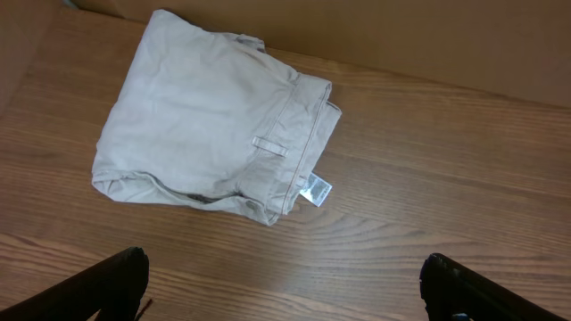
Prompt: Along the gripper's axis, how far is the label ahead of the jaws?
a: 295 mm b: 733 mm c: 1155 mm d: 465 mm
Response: a

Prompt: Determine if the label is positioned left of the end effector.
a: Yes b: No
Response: b

